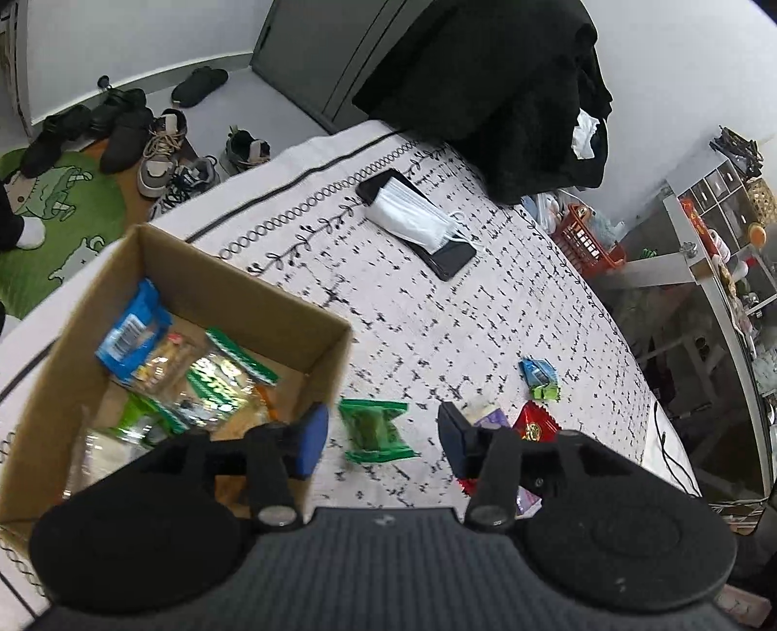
- Would a gripper starting at the left edge of the image have more or less risk of hitting the orange basket @ [573, 237] than one at the right edge?
= less
- If the camera pans steadily, which direction, left or right, makes the orange basket @ [573, 237] drop out of view soonest?
= left
